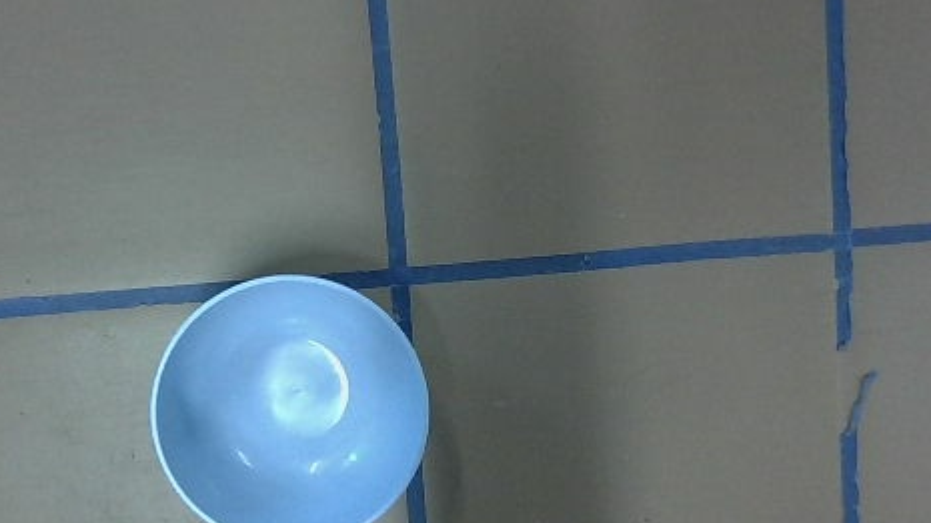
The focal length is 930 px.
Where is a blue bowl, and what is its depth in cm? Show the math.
Pixel: (289, 409)
Endpoints: (151, 412), (427, 412)
Apparent size = 427 − 151 = 276 px
Actual size ≈ 13.5 cm
Distance from the camera = focal length × actual size / apparent size = 930 × 13.5 / 276 = 45.5 cm
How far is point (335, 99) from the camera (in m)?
0.491
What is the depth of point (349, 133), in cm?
49.3
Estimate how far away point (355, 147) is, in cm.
49.4
